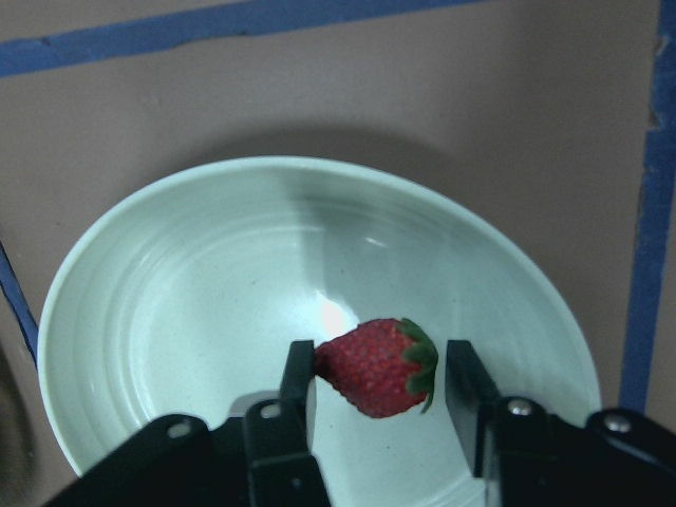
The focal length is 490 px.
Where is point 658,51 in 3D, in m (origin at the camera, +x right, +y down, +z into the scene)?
(0.088, -0.056, 0.139)

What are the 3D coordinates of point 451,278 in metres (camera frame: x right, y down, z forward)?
(0.034, 0.009, 0.161)

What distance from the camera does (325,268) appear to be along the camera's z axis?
17.1 centimetres

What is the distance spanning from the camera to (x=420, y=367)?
0.492ft

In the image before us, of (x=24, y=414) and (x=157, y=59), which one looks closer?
(x=157, y=59)

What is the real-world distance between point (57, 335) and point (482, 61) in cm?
17.0

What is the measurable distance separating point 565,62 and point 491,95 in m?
0.022

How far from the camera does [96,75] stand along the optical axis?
16.1 cm

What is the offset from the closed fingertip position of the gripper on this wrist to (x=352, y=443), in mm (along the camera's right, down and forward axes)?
(-9, 40, 43)

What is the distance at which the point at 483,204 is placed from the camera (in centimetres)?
16.3

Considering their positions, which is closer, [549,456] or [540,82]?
[549,456]

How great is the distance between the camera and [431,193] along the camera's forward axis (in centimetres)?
14.1

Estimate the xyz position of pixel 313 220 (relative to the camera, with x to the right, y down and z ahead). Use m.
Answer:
(-0.011, -0.010, 0.160)

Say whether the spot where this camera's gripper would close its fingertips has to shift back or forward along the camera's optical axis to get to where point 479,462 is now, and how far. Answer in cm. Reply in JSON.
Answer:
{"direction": "back", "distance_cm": 3.3}

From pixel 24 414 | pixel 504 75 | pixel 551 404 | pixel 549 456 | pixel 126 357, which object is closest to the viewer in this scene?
pixel 549 456

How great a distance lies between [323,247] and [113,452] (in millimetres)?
89

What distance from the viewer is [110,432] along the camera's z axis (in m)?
0.202

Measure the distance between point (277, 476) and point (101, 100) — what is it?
13.9 cm

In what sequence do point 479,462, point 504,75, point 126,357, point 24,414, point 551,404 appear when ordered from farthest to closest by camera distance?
point 24,414
point 126,357
point 551,404
point 504,75
point 479,462

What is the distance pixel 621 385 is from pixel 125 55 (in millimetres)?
208

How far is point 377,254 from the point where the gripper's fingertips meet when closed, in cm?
3.8

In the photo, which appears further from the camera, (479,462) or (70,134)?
(70,134)

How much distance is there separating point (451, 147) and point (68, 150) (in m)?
0.132

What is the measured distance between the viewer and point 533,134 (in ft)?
0.498

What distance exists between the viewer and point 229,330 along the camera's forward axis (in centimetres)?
18.7

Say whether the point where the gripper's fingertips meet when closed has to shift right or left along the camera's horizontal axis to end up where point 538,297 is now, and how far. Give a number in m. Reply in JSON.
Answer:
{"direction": "right", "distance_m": 0.047}

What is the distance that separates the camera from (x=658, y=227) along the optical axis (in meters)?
0.159
